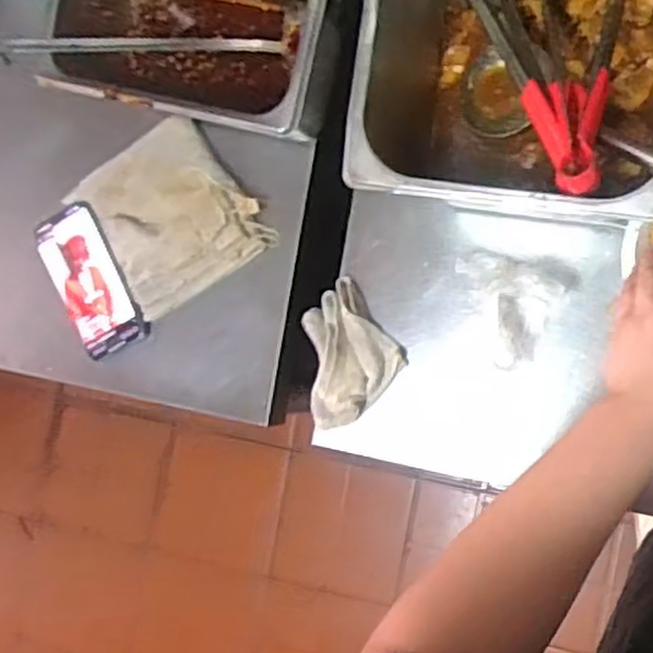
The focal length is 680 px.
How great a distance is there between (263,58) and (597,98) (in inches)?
14.58

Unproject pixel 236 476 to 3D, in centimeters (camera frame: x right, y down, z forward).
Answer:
(-19.3, 36.2, 167.5)

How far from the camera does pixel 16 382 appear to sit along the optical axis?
6.163ft

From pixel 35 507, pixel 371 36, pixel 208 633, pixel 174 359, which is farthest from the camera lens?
pixel 35 507

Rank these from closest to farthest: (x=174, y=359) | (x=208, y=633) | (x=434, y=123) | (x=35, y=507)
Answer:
(x=434, y=123), (x=174, y=359), (x=208, y=633), (x=35, y=507)

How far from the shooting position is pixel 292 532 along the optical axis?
163.4 centimetres

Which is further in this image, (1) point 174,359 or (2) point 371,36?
(1) point 174,359

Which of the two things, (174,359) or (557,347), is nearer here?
(557,347)

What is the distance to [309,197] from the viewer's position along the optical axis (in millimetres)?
742

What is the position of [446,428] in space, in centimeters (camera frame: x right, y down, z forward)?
(12.8, 10.8, 70.2)

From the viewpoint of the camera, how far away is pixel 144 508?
6.605ft

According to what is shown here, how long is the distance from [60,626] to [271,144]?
1.74 metres

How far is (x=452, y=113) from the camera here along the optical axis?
2.260ft

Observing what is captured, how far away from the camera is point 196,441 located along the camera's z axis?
1.71 m

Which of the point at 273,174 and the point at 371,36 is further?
the point at 273,174

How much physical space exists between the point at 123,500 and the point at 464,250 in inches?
62.23

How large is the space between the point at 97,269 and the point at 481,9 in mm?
469

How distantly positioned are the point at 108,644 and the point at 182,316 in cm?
164.7

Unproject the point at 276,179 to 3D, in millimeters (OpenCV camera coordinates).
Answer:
(-38, -141, 748)

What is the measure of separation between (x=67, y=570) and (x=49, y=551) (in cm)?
7.9

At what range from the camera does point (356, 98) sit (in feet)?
1.94

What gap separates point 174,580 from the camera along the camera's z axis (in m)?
1.69

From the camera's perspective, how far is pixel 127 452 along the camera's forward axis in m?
1.96
